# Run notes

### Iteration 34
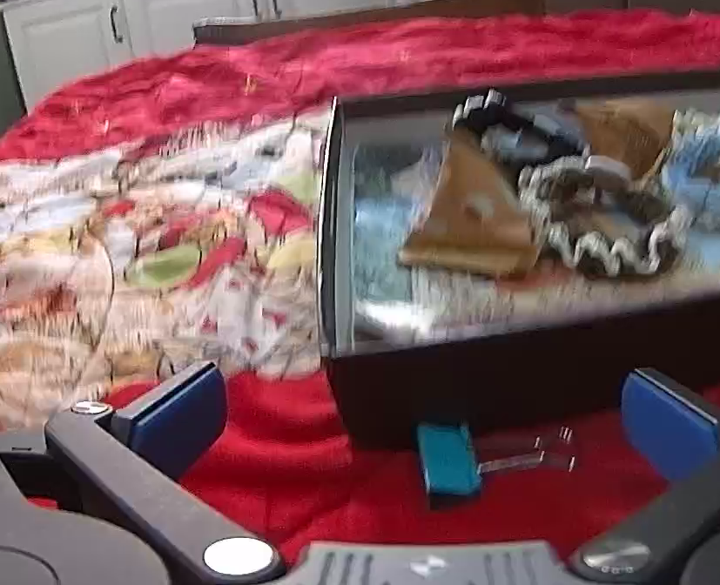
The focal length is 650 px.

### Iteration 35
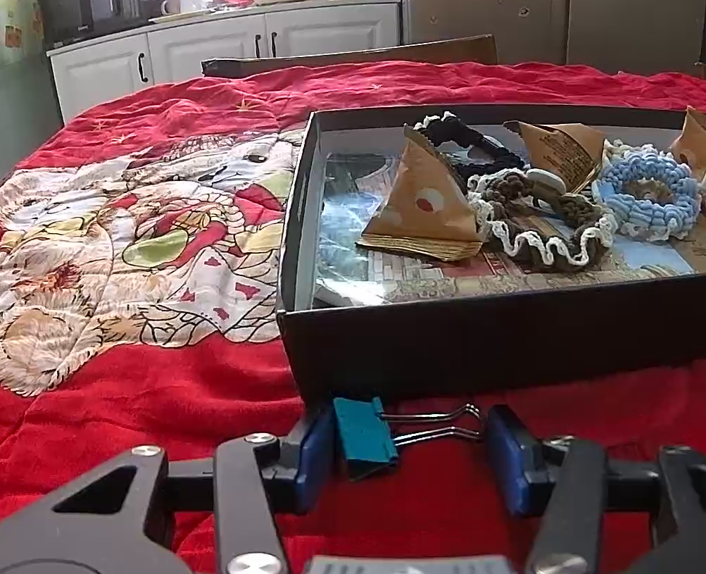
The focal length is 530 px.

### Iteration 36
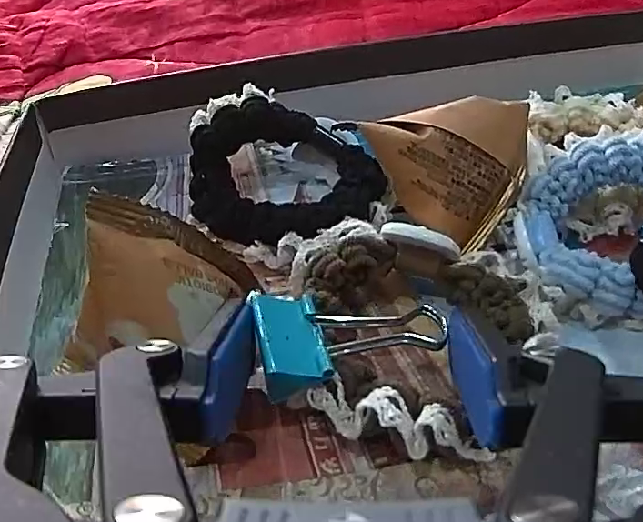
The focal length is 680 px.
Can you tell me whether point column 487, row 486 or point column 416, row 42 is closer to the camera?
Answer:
It's point column 487, row 486.
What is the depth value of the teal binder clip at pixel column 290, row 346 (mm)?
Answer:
I'd estimate 159 mm.
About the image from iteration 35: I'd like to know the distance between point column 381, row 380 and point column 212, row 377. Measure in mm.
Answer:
About 67 mm apart.
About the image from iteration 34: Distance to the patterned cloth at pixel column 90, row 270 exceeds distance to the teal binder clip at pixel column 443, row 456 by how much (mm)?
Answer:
The patterned cloth at pixel column 90, row 270 is farther by 128 mm.
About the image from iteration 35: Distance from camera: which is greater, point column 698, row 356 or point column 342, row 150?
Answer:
Probably point column 342, row 150.
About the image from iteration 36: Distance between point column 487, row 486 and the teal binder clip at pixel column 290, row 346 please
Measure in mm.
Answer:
It comes to 57 mm.
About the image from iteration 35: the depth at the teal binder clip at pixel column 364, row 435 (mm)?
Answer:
Approximately 154 mm.
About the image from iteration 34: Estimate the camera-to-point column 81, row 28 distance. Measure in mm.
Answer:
The depth is 1750 mm.
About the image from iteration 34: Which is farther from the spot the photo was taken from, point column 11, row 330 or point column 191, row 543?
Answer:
My answer is point column 11, row 330.
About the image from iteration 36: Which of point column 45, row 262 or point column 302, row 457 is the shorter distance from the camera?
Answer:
The closer one is point column 302, row 457.
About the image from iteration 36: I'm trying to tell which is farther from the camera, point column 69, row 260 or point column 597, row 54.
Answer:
Point column 597, row 54, it's more distant.
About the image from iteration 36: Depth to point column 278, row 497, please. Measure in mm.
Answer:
Approximately 152 mm.
